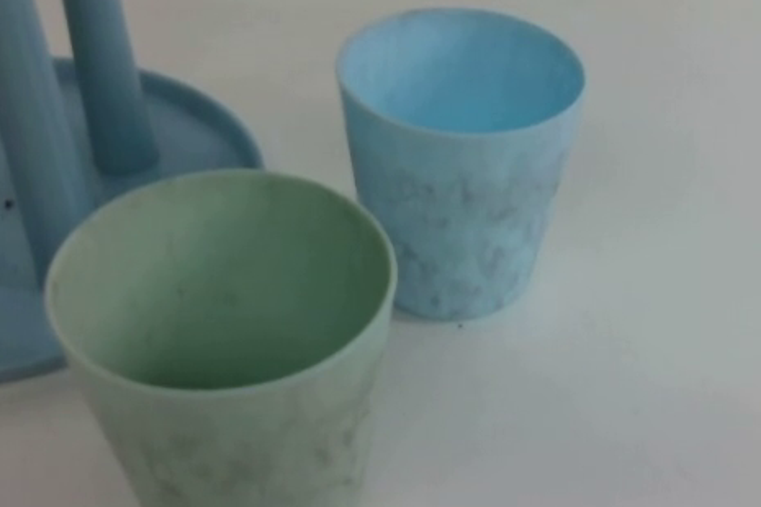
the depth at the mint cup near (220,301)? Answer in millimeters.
Maybe 275 millimeters.
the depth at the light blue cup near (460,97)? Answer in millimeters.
Maybe 354 millimeters.
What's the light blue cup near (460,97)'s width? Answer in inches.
Maybe 2.7 inches.
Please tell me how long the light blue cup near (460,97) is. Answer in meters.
I'd say 0.103 meters.
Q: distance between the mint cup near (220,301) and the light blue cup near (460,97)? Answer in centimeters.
~12.4 centimeters
